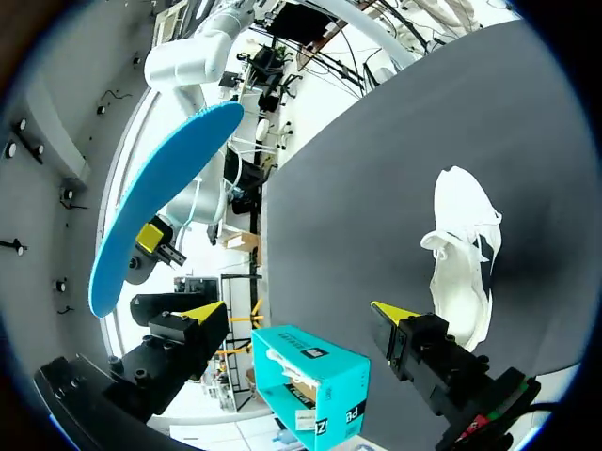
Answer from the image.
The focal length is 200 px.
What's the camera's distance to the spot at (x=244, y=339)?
2.96 m

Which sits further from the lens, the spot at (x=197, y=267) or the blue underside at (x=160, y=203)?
the spot at (x=197, y=267)

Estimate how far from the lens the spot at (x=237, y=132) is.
3.29 m

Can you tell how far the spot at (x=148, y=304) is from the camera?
1.53 m

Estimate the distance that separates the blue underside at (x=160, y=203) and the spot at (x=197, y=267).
3.07 m

